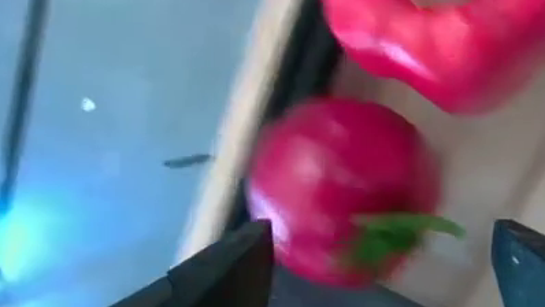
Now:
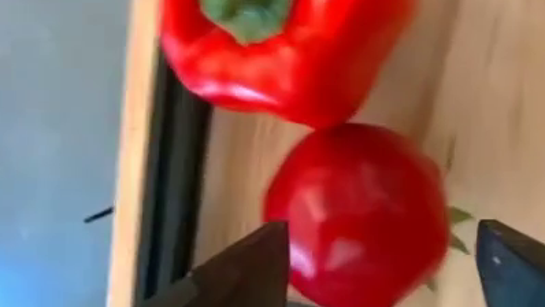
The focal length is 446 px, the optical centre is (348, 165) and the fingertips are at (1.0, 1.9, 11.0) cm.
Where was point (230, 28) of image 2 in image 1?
out of view
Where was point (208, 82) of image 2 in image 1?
[360, 31]
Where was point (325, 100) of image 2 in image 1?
[482, 81]
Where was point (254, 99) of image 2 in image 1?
[404, 62]
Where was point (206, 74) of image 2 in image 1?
[360, 22]
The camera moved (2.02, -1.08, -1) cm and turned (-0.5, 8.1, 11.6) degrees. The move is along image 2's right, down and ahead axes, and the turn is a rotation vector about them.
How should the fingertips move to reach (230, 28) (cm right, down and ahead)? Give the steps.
In image 1: out of view, so can't triangulate
Depth ≈ 11.6 cm
Right of the camera = (x − centre x) × depth / focal length = (230 − 348) × 11.6 / 446 = -3.1 cm
Down from the camera = (y − centre y) × depth / focal length = (28 − 165) × 11.6 / 446 = -3.6 cm
From the fingertips = (right, down, depth) − fingertips = (-3.1, -3.6, 11.6) − (1.0, 1.9, 11.0) = (-4.1, -5.5, 0.6) cm
Between the fingers? no
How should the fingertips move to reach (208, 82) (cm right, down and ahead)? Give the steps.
In image 1: (360, 31)
Lens distortion: small
Without the rotation = (360, 31) rotated by (0.5, -8.1, -11.6) degrees = (269, 32)
Disparity in x = 269 − 208 = 61 px
Pixels from centre = 269 − 348 = -79 px
Depth = (focal length × move right − pixels from centre × move ahead) / disparity = (446 × 2.02 − (-79) × (-1)) / 61 = (900.92 − 79) / 61 = 821.92 / 61 = 13.5 cm
Right of the camera = (x − centre x) × depth / focal length = (208 − 348) × 13.5 / 446 = -4.2 cm
Down from the camera = (y − centre y) × depth / focal length = (82 − 165) × 13.5 / 446 = -2.5 cm
From the fingertips = (right, down, depth) − fingertips = (-4.2, -2.5, 13.5) − (1.0, 1.9, 11.0) = (-5.2, -4.4, 2.5) cm
Between the fingers? no
